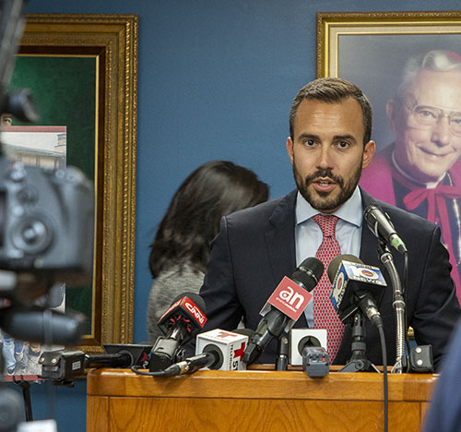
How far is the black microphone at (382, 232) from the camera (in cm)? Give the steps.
Edges: (373, 204), (402, 254)
True size parallel to the image plane: about 8.6 cm
Apparent size = sqrt((402 - 373)^2 + (254 - 204)^2) = 58 px
Focal length: about 1910 px
Distance from the camera = focal length * true size / apparent size = 1910 * 8.6 / 58 = 283.2 cm
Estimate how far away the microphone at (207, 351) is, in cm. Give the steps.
Edges: (161, 372), (243, 365)
True size parallel to the image plane: about 11.9 cm
Apparent size = sqrt((243 - 161)^2 + (372 - 365)^2) = 82 px
Distance from the camera = focal length * true size / apparent size = 1910 * 11.9 / 82 = 277.2 cm
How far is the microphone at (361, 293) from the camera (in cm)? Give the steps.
Edges: (345, 254), (345, 324)
True size parallel to the image plane: about 9.9 cm
Apparent size = 324 - 254 = 70 px
Distance from the camera = focal length * true size / apparent size = 1910 * 9.9 / 70 = 270.1 cm
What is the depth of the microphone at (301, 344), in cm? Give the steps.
Edges: (289, 347), (327, 347)
True size parallel to the image plane: about 5.5 cm
Apparent size = 327 - 289 = 38 px
Distance from the camera = focal length * true size / apparent size = 1910 * 5.5 / 38 = 276.4 cm
